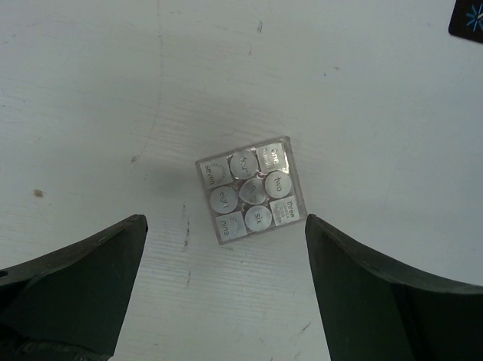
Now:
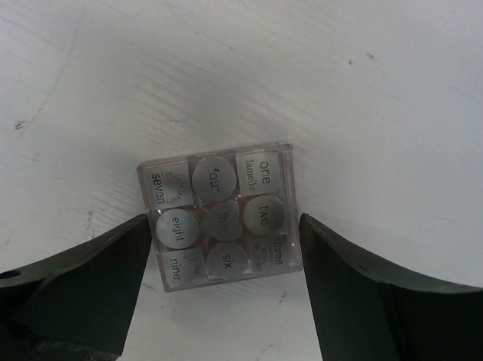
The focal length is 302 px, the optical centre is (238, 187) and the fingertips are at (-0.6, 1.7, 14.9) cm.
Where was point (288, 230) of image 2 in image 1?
[295, 193]
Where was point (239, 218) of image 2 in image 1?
[262, 188]
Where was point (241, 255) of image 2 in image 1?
[267, 213]
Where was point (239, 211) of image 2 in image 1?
[262, 183]
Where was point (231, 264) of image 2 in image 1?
[261, 220]
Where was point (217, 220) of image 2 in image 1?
[248, 191]
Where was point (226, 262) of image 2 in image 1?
[257, 219]
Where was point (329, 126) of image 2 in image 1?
[311, 120]
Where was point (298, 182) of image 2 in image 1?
[297, 162]
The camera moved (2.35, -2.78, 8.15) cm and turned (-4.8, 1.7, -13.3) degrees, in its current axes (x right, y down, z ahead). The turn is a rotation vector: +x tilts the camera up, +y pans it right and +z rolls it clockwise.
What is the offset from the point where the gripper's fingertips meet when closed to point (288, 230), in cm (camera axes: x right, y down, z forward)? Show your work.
In image 1: (295, 193)
Lens distortion: small
With the camera's turn undone = (295, 193) rotated by (4.8, -1.7, 13.3) degrees = (286, 180)
Shift in y = 180 - 230 = -50 px
Pixels from centre = 180 - 187 = -7 px
Depth = (focal length * move down - pixels from centre * move ahead) / shift = (302 * (-2.78) - (-7) * 8.15) / (-50) = (-839.56 - (-57.05)) / (-50) = -782.51 / (-50) = 15.7 cm
Right of the camera = (x - centre x) * depth / focal length = (288 - 238) * 15.7 / 302 = 2.6 cm
Down from the camera = (y - centre y) * depth / focal length = (230 - 187) * 15.7 / 302 = 2.2 cm
From the fingertips = (right, down, depth) - fingertips = (2.6, 2.2, 15.7) - (-0.6, 1.7, 14.9) = (3.2, 0.5, 0.8) cm
Between the fingers? maybe
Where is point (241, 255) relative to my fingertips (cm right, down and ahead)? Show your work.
In image 1: (267, 213)
Lens distortion: small
With the camera's turn undone = (267, 213) rotated by (4.8, -1.7, 13.3) degrees = (254, 193)
Shift in y = 193 - 255 = -62 px
Pixels from centre = 193 - 187 = 6 px
Depth = (focal length * move down - pixels from centre * move ahead) / shift = (302 * (-2.78) - 6 * 8.15) / (-62) = (-839.56 - 48.9) / (-62) = -888.46 / (-62) = 14.3 cm
Right of the camera = (x - centre x) * depth / focal length = (241 - 238) * 14.3 / 302 = 0.1 cm
Down from the camera = (y - centre y) * depth / focal length = (255 - 187) * 14.3 / 302 = 3.2 cm
From the fingertips = (right, down, depth) - fingertips = (0.1, 3.2, 14.3) - (-0.6, 1.7, 14.9) = (0.7, 1.5, -0.6) cm
Between the fingers? yes
